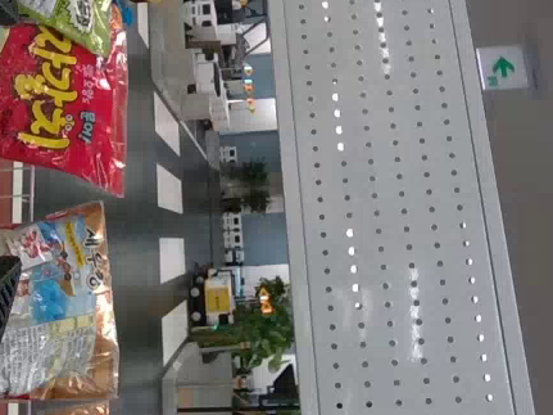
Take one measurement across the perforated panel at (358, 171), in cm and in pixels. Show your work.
True size: about 18.9 cm
Endpoints: (284, 182), (490, 154)
Size in pixels = sqrt((490 - 284)^2 + (182 - 154)^2) = 208 px
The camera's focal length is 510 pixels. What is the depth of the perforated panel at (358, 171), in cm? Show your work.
Depth = focal length * true size / size in pixels = 510 * 18.9 / 208 = 46.3 cm
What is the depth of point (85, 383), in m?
0.432
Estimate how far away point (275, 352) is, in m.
6.680
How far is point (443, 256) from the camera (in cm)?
44.4
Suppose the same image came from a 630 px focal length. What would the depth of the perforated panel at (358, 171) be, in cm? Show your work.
Depth = focal length * true size / size in pixels = 630 * 18.9 / 208 = 57.2 cm
